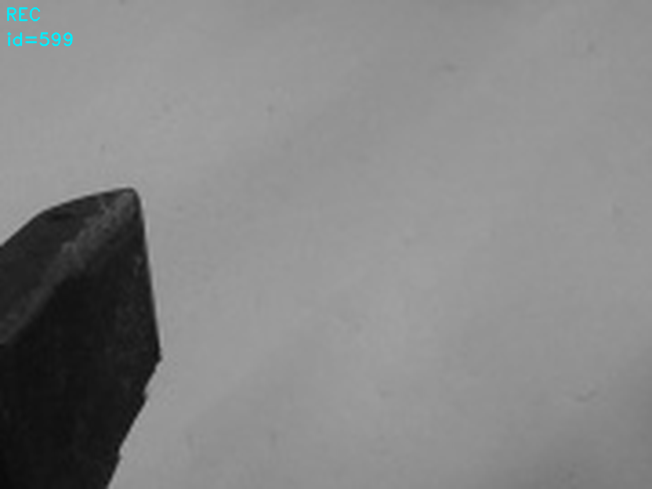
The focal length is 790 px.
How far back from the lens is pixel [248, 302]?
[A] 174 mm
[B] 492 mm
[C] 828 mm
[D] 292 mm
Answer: A
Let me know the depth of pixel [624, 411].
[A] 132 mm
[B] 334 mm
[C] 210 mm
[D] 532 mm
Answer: A
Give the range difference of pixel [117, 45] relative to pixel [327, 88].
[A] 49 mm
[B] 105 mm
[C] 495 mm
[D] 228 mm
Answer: A
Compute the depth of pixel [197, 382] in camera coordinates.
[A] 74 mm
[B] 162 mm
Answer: B
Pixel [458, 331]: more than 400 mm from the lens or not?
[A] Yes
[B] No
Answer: B
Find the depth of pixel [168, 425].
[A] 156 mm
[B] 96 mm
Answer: A
